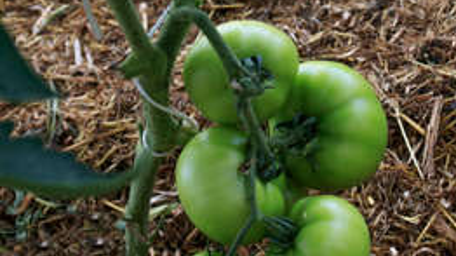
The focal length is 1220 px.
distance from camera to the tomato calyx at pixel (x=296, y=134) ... 77.6 cm
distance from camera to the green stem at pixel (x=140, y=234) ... 86.8 cm
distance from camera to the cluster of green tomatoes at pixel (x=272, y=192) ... 76.7 cm
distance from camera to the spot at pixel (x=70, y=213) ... 105.7 cm
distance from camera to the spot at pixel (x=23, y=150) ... 56.1 cm
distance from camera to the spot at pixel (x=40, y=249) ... 103.5 cm
